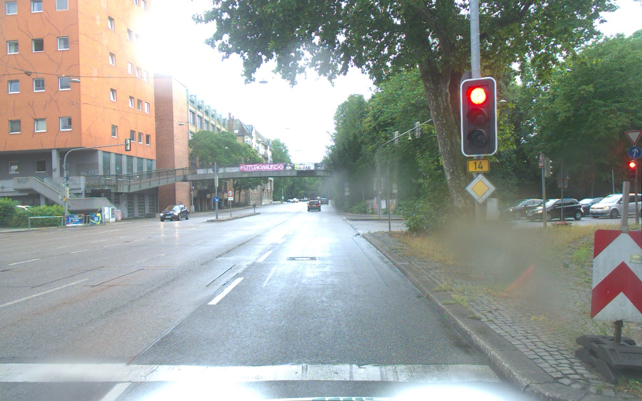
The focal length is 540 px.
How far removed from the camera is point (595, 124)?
55.3 m

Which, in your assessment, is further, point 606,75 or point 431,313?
point 606,75

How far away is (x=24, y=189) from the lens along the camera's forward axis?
174 ft

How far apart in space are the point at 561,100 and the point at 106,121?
51003 millimetres

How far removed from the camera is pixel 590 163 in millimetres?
56611

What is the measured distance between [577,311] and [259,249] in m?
11.9

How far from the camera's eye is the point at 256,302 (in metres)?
8.22

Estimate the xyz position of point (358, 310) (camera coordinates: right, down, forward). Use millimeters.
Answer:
(454, 1533, 7642)

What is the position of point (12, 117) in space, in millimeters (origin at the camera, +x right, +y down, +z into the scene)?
(-32590, -7916, 56166)

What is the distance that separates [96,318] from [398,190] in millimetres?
47701

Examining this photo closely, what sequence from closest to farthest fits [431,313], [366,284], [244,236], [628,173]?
[431,313]
[366,284]
[244,236]
[628,173]

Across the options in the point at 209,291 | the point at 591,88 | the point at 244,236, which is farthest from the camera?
the point at 591,88

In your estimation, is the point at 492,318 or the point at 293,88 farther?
the point at 293,88

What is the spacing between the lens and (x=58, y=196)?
173ft

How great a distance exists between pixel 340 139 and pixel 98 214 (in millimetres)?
33692

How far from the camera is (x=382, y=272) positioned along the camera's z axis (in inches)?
455

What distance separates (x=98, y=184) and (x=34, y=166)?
304 inches

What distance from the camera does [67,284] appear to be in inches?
399

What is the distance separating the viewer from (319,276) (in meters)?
11.1

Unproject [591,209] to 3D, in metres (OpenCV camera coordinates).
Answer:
(18.74, 0.83, 38.11)

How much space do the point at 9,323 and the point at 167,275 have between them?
4.59 metres

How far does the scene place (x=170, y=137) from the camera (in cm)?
7759
